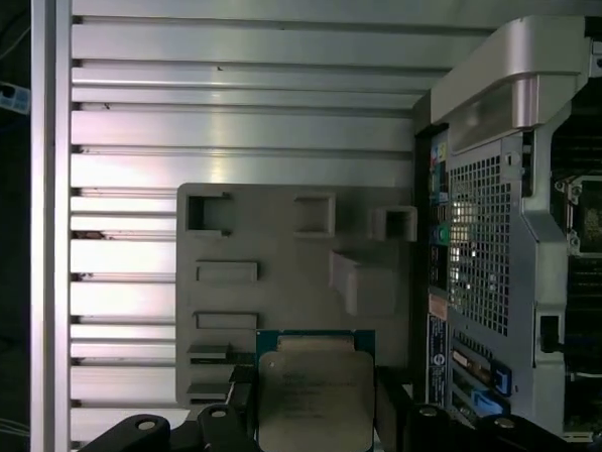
<question>Which is more close to camera, the spot at 5,141 or the cpu near 314,403?</question>
<answer>Between the spot at 5,141 and the cpu near 314,403, the one closer to the camera is the cpu near 314,403.</answer>
<question>Give the pixel coordinates of a grey holder tray.</question>
<answer>272,243</answer>
<question>Estimate the distance from the camera to the spot at 380,396.</question>
<answer>The spot at 380,396 sits 5.4 inches from the camera.</answer>
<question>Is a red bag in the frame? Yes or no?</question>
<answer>No.</answer>
<question>What is the distance between the spot at 54,102 and the spot at 570,49, measured point to point?</question>
<answer>The segment joining the spot at 54,102 and the spot at 570,49 has a length of 15.8 inches.</answer>
